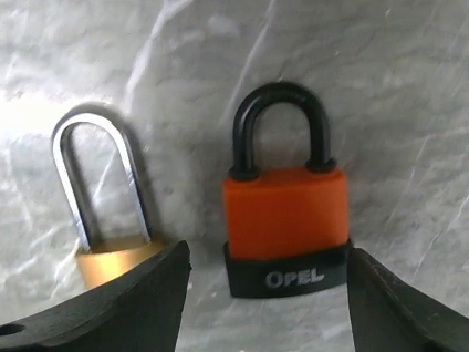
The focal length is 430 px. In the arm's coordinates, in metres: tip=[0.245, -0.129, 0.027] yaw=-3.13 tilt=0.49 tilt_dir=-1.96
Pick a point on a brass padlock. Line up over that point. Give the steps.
Brass padlock: at (113, 264)
Where the gripper would land: (267, 255)
Offset right in the picture: about -0.053 m
Offset up in the picture: about -0.002 m
Picture right, in the arm's axes = (cos(yaw), sin(yaw)) = (cos(-3.13), sin(-3.13)) = (-1.000, -0.012)
Picture up, in the arm's axes = (-sin(yaw), cos(yaw)) = (0.012, -1.000)
Move = offset right * picture right + offset up * picture up = -0.053 * (-1.000, -0.012) + (-0.002) * (0.012, -1.000) = (0.053, 0.003) m
Goal = tip + move = (0.245, -0.129) + (0.053, 0.003) = (0.298, -0.126) m
Distance to move = sqrt(0.053^2 + 0.003^2) = 0.053 m
Lined up before the move (within 0.02 m)? 0.053 >= 0.02, so no
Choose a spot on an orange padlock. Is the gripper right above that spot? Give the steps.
Orange padlock: at (287, 218)
Where the gripper would land: (267, 255)
Offset right in the picture: about 0.006 m
Offset up in the picture: about 0.014 m
Picture right, in the arm's axes = (cos(yaw), sin(yaw)) = (cos(-3.13), sin(-3.13)) = (-1.000, -0.012)
Picture up, in the arm's axes = (-sin(yaw), cos(yaw)) = (0.012, -1.000)
Move = offset right * picture right + offset up * picture up = 0.006 * (-1.000, -0.012) + 0.014 * (0.012, -1.000) = (-0.006, -0.014) m
Goal = tip + move = (0.245, -0.129) + (-0.006, -0.014) = (0.239, -0.143) m
Distance to move = sqrt((-0.006)^2 + (-0.014)^2) = 0.015 m
Lined up (within 0.02 m)? 0.015 < 0.02, so yes
